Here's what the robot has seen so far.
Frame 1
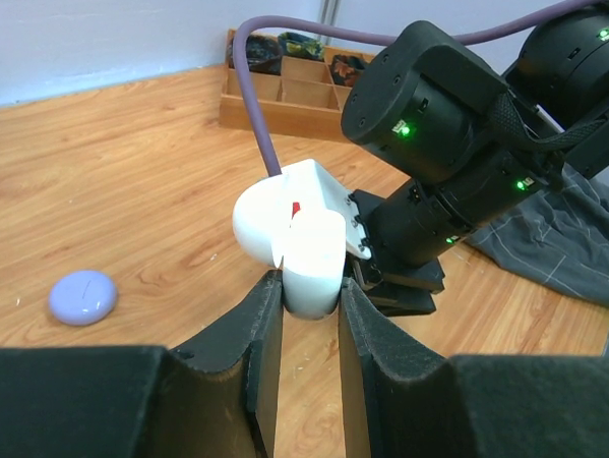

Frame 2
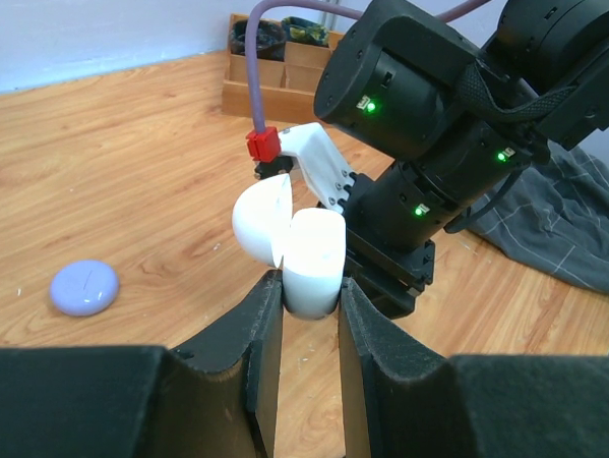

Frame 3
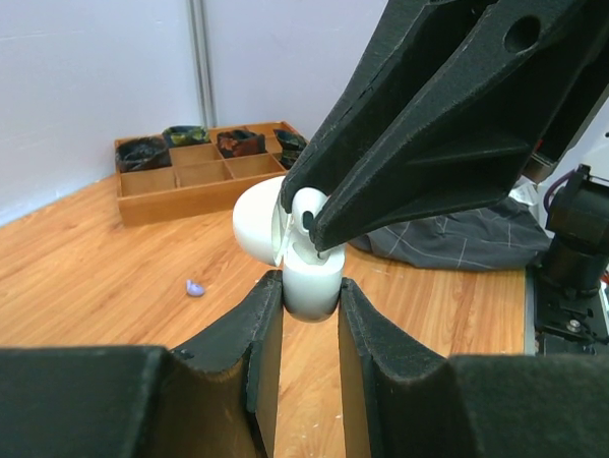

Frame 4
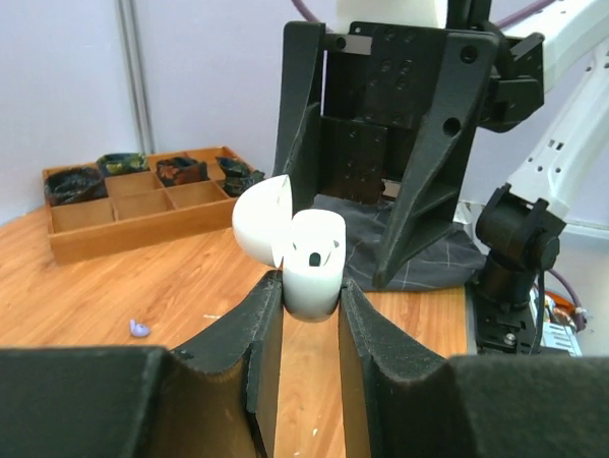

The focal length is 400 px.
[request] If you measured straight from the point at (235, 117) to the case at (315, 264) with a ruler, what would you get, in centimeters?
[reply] Approximately 78.5cm.
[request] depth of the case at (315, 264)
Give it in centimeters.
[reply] Approximately 13.2cm.
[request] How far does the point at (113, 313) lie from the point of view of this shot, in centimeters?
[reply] Approximately 47.4cm.
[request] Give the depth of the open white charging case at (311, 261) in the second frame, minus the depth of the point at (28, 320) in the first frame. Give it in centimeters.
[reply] -19.4cm.
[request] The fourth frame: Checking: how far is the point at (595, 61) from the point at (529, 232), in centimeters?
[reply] Approximately 19.0cm.
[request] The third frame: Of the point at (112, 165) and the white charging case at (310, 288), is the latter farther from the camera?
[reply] No.
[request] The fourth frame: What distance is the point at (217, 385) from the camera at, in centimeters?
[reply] Approximately 5.3cm.
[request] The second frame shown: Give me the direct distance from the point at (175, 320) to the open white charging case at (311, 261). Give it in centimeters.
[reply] Approximately 24.5cm.
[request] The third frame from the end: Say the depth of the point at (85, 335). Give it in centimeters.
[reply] Approximately 31.0cm.
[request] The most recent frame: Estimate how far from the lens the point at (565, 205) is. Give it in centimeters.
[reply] Approximately 43.0cm.
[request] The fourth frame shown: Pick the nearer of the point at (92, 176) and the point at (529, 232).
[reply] The point at (529, 232).
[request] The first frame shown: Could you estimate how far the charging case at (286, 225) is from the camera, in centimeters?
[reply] Approximately 13.0cm.
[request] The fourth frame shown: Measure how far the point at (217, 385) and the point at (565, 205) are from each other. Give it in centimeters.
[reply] Approximately 48.5cm.
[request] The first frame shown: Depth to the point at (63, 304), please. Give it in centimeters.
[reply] Approximately 31.3cm.
